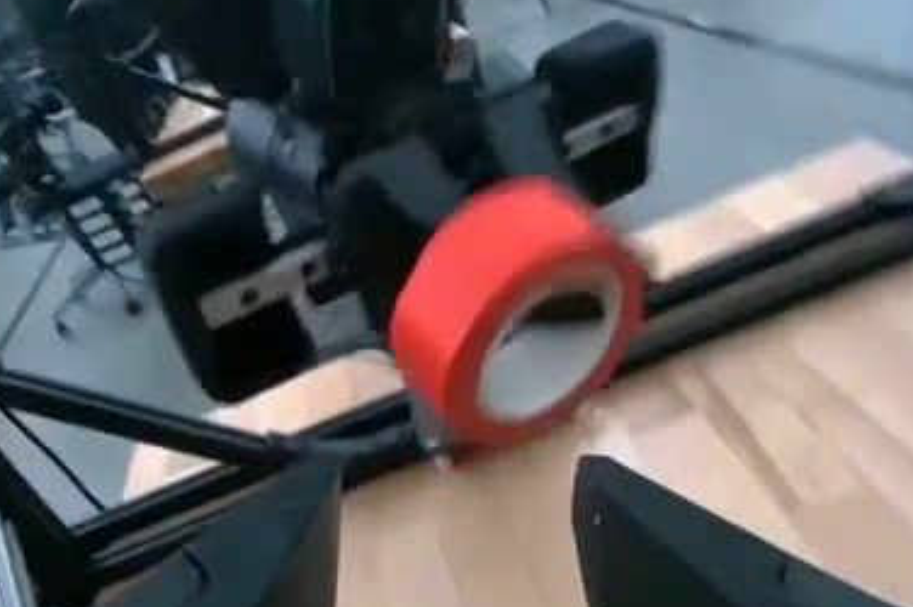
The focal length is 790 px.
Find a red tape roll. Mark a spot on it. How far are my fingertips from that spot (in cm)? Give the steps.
Where the fingertips would meet: pixel (469, 493), depth ≈ 10.9 cm
Red tape roll: pixel (479, 270), depth ≈ 17.6 cm
Ahead = object depth - fingertip depth = 17.6 - 10.9 = 6.7 cm
Right of the fingertips ≈ 0.9 cm
Down from the fingertips ≈ -3.8 cm
Total distance = sqrt(ahead^2 + right^2 + down^2) = sqrt(6.7^2 + 0.9^2 + (-3.8)^2) = 7.8 cm
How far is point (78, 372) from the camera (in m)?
3.081
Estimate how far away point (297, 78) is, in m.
0.259
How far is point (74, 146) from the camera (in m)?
1.947
